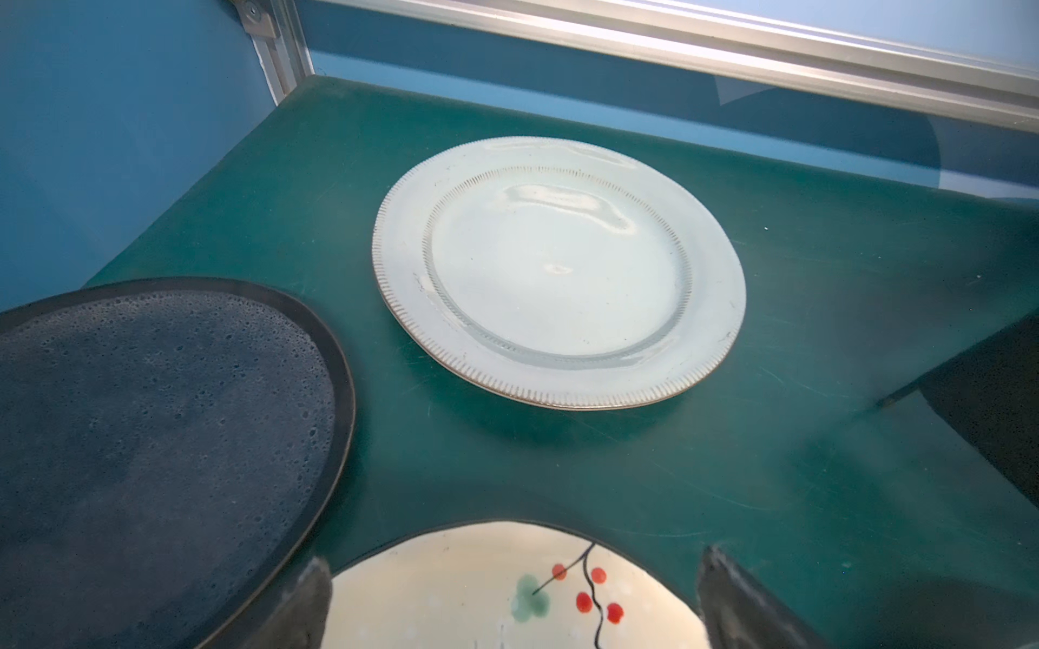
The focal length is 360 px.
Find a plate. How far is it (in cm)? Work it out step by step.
Pixel: (560, 273)
Edges: (374, 229), (742, 318)
Apparent size = √((742 − 374)² + (318 − 229)²) = 379 px
Actual size ≈ 22.0 cm
Depth = focal length × actual size ÷ apparent size = 360 × 22.0 ÷ 379 = 20.9 cm
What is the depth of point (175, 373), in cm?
16.6
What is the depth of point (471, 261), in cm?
22.3
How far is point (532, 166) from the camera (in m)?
0.277
